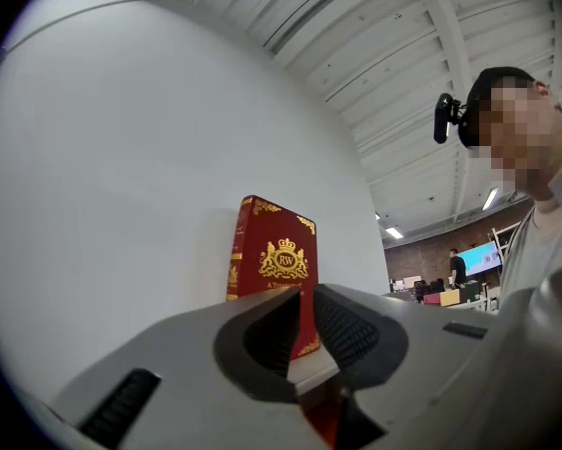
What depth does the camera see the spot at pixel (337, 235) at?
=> about 531 millimetres
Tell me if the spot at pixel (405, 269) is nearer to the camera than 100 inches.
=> no
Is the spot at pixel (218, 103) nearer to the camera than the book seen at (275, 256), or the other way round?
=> the book seen at (275, 256)
